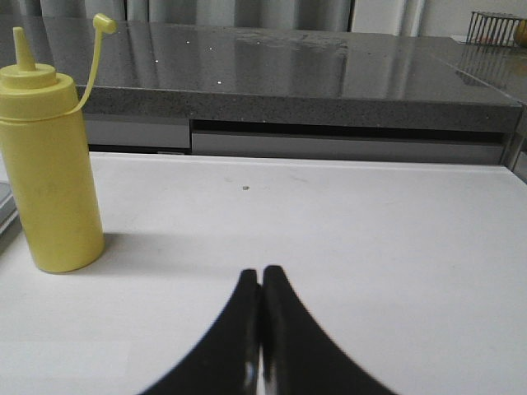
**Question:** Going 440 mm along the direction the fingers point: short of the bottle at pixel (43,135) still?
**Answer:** No

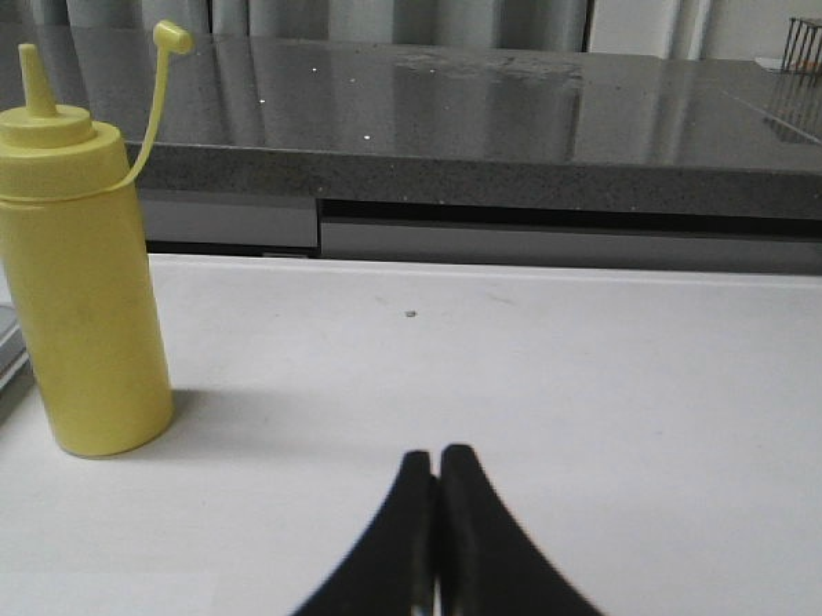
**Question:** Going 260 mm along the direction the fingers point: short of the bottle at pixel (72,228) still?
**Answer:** No

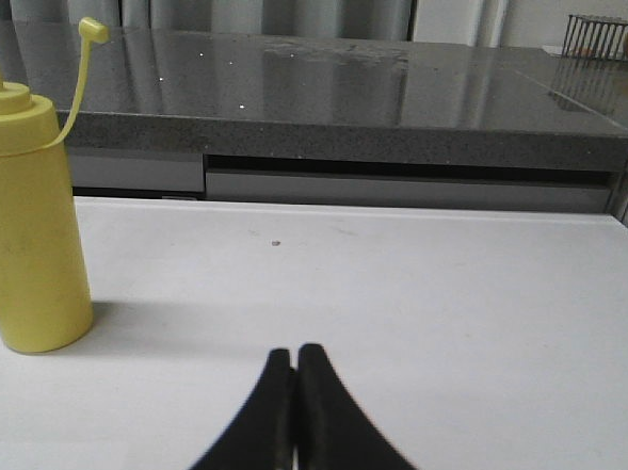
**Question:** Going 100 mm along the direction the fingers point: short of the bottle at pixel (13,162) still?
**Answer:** Yes

